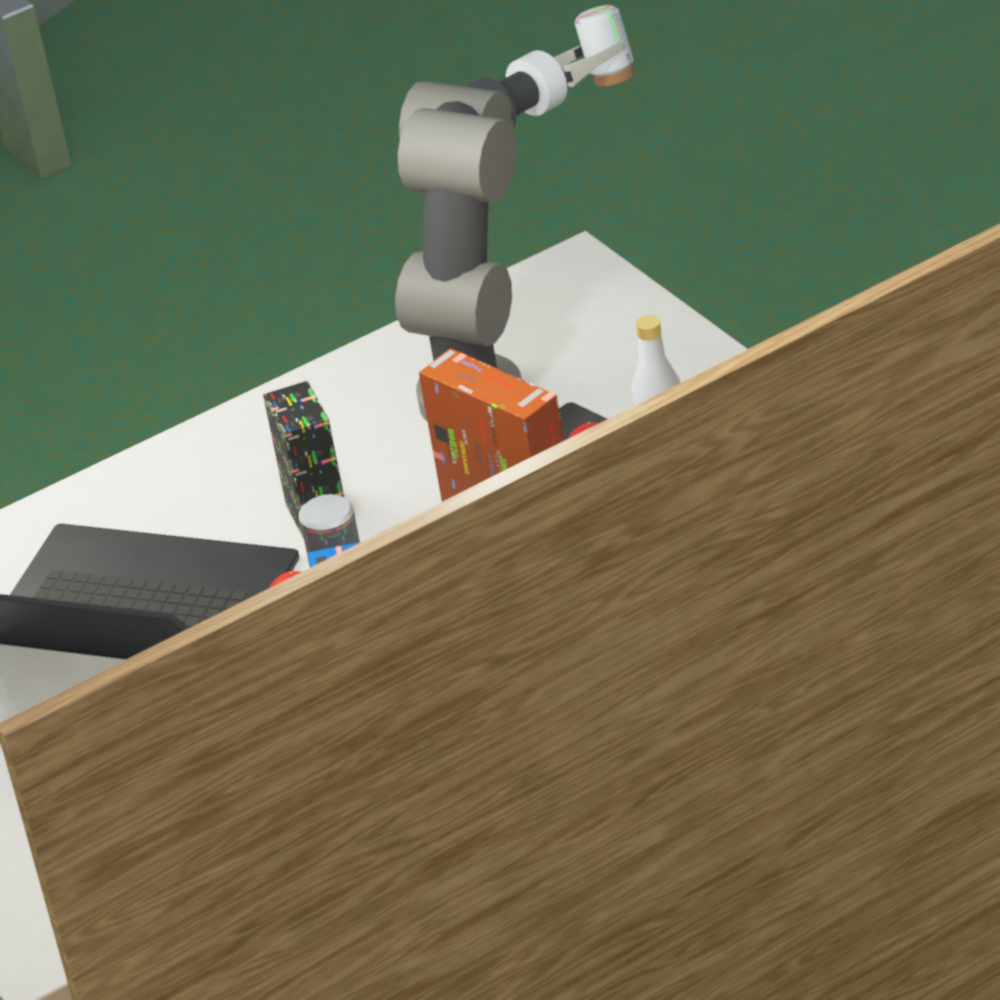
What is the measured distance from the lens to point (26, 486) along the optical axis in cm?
646.5

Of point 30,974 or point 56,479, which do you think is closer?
point 30,974

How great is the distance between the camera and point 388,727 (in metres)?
3.899

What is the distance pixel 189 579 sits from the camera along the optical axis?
472.1 cm

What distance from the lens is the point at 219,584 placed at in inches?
185.23

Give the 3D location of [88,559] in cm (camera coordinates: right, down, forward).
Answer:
(-50.8, 7.3, 478.0)

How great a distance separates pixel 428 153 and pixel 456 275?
159 mm

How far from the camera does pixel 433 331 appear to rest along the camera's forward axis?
484.0cm

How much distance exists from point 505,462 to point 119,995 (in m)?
1.020

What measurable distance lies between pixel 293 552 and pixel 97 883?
1016 mm

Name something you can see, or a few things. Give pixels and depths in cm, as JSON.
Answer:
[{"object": "box", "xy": [302, 446], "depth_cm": 467.7}]

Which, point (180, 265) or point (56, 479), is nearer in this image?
point (56, 479)

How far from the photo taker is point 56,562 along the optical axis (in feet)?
15.693

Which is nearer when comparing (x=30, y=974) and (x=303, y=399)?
(x=30, y=974)

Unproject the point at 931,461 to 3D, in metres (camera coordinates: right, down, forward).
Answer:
(0.464, -0.041, 4.164)

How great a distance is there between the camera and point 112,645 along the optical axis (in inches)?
180.31

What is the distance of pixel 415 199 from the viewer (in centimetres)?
700.6

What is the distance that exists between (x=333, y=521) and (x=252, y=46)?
3.075m
